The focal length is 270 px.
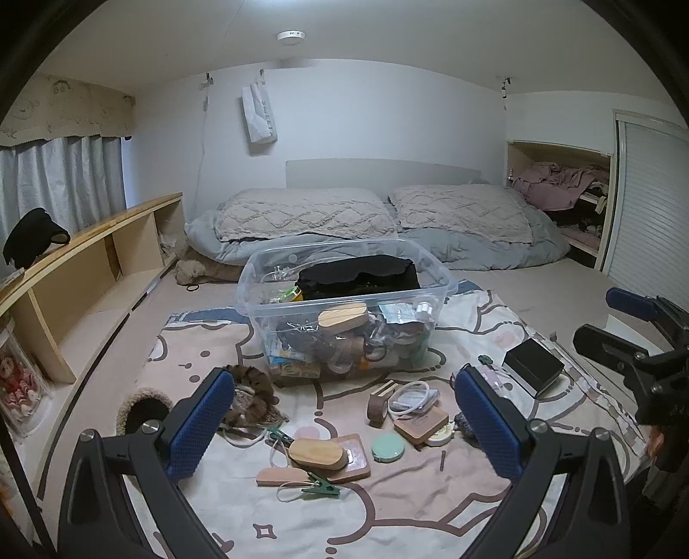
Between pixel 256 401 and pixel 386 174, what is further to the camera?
pixel 386 174

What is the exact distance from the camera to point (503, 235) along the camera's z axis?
1.015 metres

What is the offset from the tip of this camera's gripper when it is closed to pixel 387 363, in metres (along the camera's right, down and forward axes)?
(0.090, 0.102, 0.371)

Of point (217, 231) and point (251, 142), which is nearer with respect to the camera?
point (217, 231)

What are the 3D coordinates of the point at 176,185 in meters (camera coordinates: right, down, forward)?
(-0.853, -0.560, 1.088)

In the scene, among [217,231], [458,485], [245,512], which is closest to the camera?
[245,512]

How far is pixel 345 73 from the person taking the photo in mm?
985

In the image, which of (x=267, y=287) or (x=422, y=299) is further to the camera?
(x=267, y=287)

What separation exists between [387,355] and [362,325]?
88 mm

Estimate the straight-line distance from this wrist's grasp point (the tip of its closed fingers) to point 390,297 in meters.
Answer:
0.277

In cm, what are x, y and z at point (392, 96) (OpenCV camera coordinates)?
(26.2, -103.4, 108.3)

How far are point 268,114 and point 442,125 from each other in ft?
3.083

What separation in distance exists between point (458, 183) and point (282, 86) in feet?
3.672

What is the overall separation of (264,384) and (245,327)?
22.1 centimetres

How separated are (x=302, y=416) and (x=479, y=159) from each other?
1.664 meters

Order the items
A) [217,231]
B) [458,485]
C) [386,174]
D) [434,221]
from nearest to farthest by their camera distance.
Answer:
[458,485]
[217,231]
[434,221]
[386,174]

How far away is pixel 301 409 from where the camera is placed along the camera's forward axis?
1.429 feet

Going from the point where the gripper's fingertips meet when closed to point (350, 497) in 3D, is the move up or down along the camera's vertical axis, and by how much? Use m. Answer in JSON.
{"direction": "down", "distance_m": 0.241}

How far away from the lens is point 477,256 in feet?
3.224

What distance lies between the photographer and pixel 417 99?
110.2cm

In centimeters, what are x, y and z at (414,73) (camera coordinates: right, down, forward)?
(39.6, -120.2, 101.9)

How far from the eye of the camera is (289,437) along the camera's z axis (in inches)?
14.32

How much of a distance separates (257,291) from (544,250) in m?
1.243

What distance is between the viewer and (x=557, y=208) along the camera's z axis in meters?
1.044

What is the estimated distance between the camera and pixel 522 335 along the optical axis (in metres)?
0.551

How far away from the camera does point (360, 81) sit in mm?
1021

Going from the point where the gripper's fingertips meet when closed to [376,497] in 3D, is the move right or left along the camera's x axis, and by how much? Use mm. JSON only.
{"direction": "right", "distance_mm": 47}
